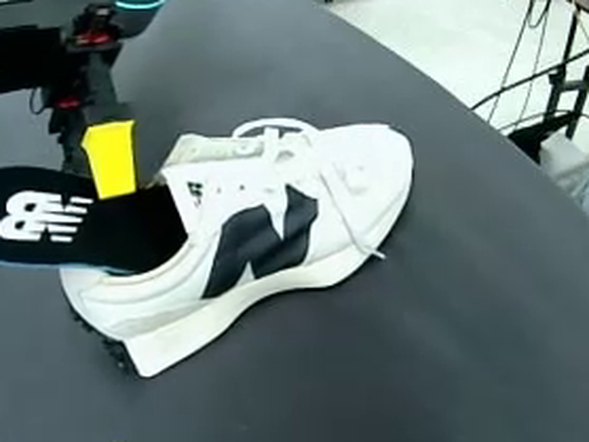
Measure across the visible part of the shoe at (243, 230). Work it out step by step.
Physical size ~ 12.4 cm
Edge pixels: (196, 135), (273, 292)
Size in pixels = sqrt((273 - 196)**2 + (292 - 135)**2) = 175 px
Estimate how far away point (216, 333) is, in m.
0.317
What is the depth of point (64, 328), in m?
0.346
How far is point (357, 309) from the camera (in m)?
0.325
